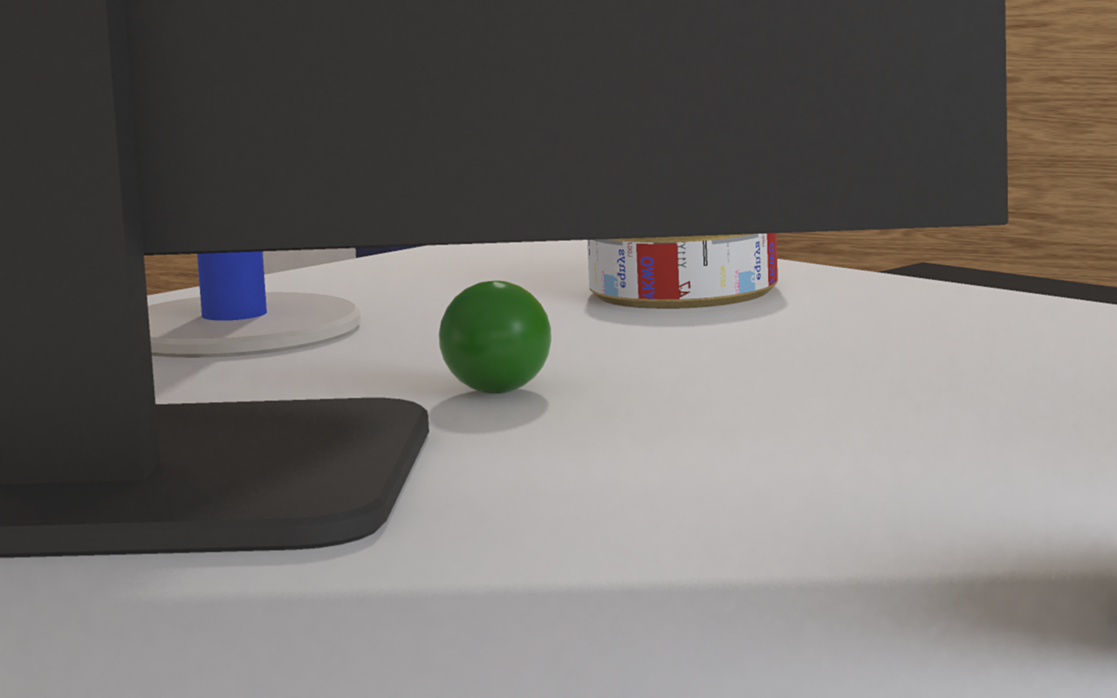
[request] i need the depth for the can at x=682, y=270
[reply] 115.6 cm
[request] Please compare the spot at x=952, y=229 and the spot at x=472, y=495 and say which is nearer to the camera.
[reply] the spot at x=472, y=495
[request] What's the distance from my viewpoint to the ball at x=495, y=337?
[reply] 98.9 cm
